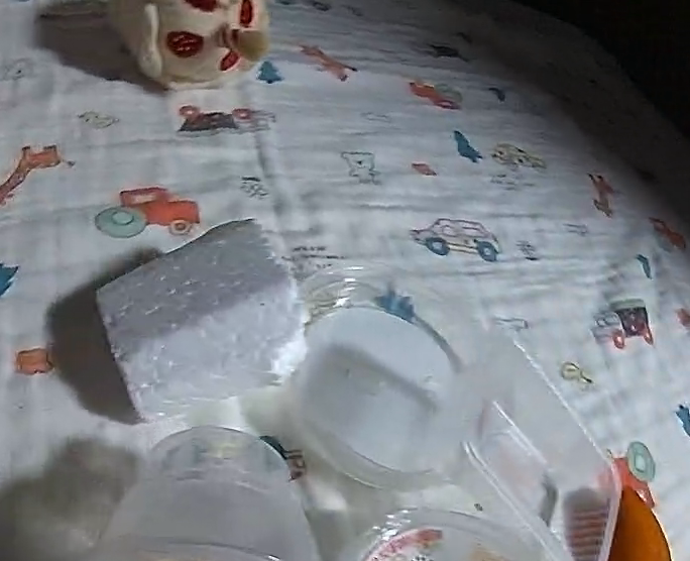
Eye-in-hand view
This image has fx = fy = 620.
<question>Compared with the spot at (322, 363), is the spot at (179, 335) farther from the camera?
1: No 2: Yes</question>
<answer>1</answer>
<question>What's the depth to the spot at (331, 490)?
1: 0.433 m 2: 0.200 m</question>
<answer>2</answer>
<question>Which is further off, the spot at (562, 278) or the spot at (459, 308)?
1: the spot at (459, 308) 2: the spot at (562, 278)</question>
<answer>2</answer>
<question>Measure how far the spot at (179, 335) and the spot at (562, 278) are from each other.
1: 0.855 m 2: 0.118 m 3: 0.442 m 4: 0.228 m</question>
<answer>4</answer>
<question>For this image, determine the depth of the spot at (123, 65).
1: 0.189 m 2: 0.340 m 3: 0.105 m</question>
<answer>2</answer>
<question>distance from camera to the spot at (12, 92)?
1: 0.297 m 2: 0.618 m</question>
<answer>1</answer>
